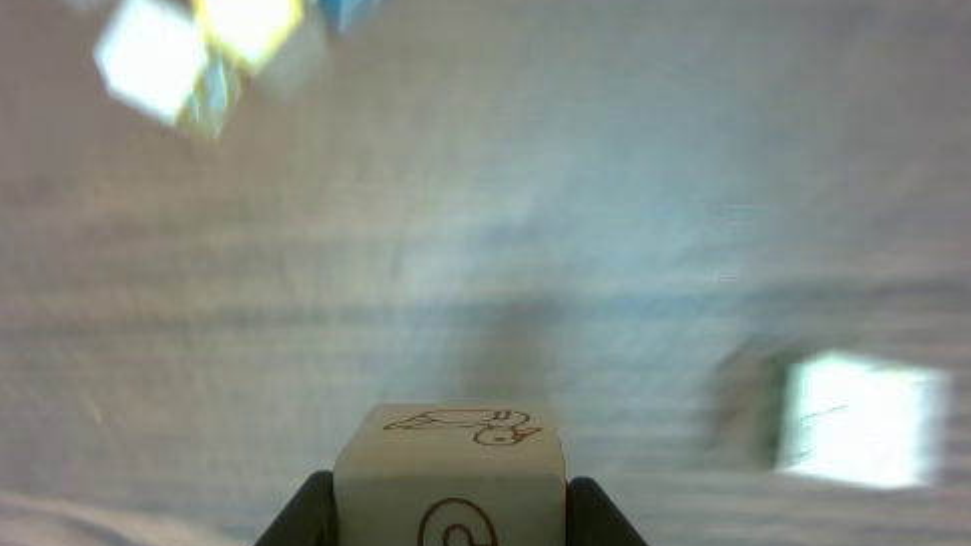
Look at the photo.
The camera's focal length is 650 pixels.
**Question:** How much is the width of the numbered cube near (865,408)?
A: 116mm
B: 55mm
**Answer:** B

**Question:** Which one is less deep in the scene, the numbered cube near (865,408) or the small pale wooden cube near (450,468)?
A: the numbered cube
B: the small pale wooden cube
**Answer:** B

